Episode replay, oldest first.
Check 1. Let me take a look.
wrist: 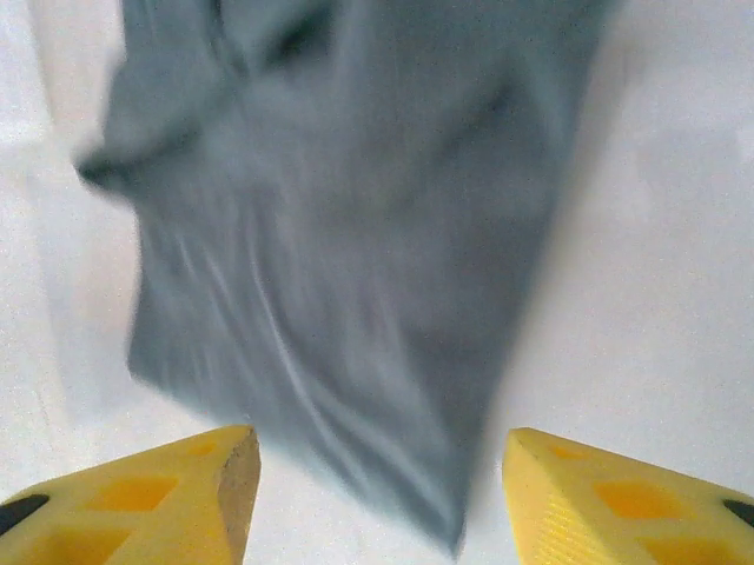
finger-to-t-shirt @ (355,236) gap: 13.9cm.
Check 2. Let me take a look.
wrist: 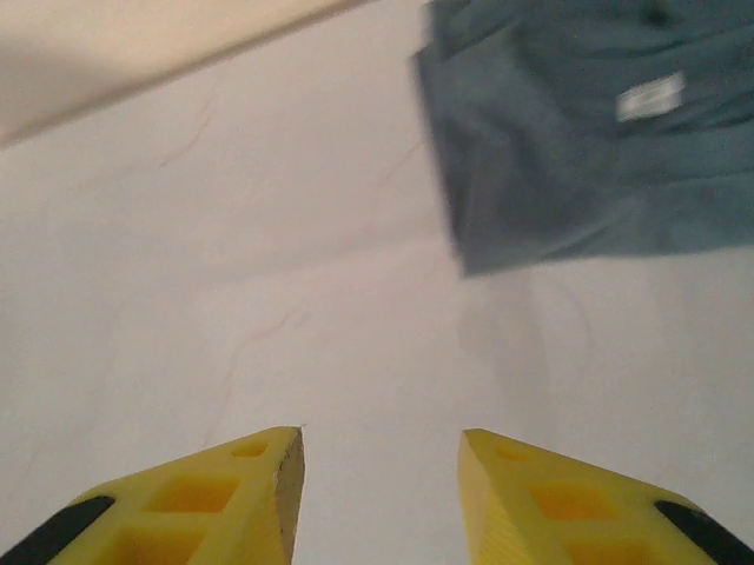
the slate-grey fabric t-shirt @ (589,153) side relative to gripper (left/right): Right.
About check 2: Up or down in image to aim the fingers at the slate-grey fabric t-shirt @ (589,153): Up.
